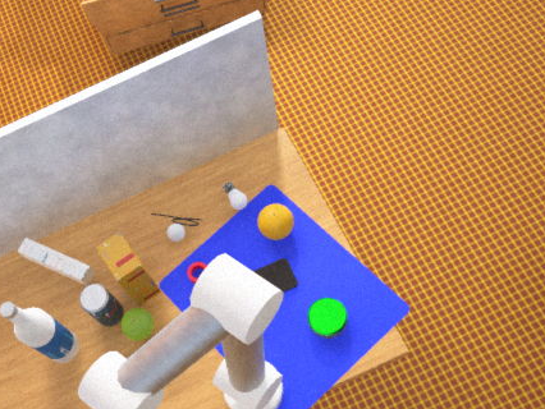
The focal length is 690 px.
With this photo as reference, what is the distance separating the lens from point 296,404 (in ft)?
4.750

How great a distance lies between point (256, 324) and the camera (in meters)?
0.992

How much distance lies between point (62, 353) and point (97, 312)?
0.427 ft

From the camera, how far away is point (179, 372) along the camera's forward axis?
3.442 feet

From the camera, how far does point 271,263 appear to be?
5.185ft

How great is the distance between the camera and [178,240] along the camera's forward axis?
5.305 ft

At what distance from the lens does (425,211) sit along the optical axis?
8.363 ft

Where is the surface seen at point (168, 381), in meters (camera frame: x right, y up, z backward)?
(-0.162, -0.277, -1.056)

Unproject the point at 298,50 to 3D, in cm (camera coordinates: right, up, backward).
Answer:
(10.5, 63.3, -291.0)

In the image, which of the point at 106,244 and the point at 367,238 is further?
the point at 367,238

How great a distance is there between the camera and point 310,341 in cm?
150.3

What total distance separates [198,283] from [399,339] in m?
0.643

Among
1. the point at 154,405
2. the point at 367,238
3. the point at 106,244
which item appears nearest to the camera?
the point at 154,405

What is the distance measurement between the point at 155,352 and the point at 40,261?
0.679 metres

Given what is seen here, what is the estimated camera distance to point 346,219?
256.4cm

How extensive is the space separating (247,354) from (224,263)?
0.679ft

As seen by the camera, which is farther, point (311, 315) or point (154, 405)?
point (311, 315)
